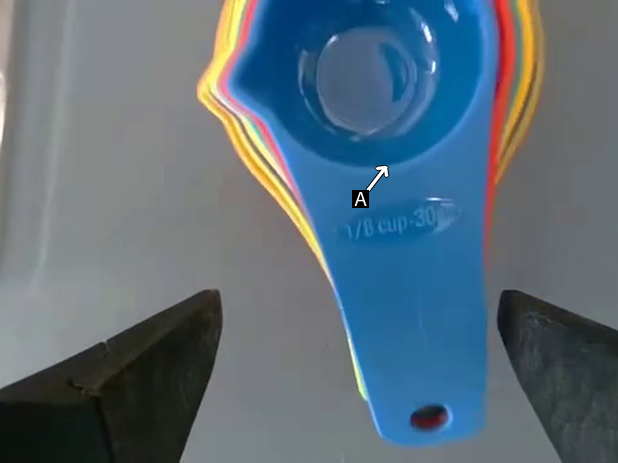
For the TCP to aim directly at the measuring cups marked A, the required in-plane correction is 0.3 centimeters right and 3.8 centimeters up.
